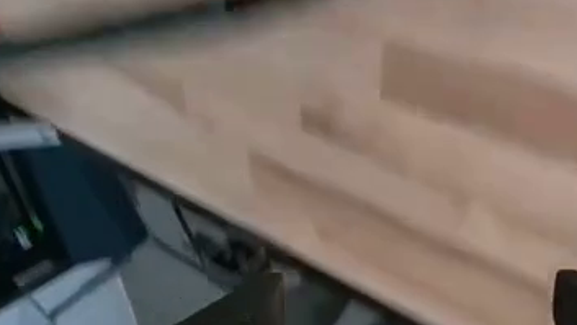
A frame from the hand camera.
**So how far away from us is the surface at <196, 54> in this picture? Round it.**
around 44 centimeters

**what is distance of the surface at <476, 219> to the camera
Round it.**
around 33 centimeters

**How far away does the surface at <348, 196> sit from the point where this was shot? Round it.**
around 40 centimeters

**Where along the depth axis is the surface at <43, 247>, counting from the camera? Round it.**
around 87 centimeters

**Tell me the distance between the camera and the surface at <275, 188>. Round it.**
around 46 centimeters

